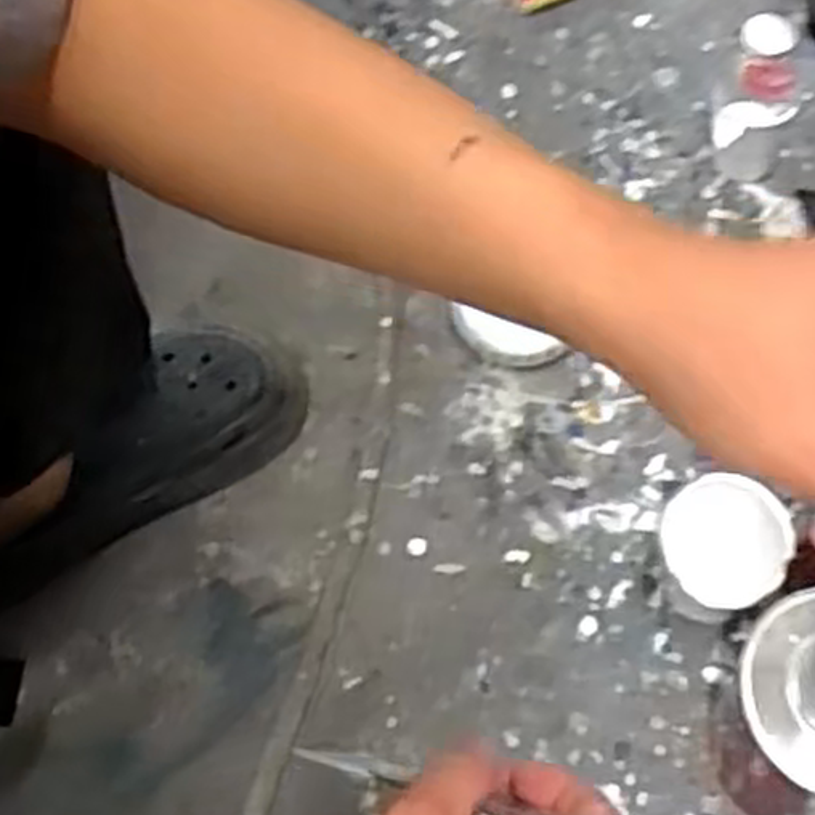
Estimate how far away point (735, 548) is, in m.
0.69
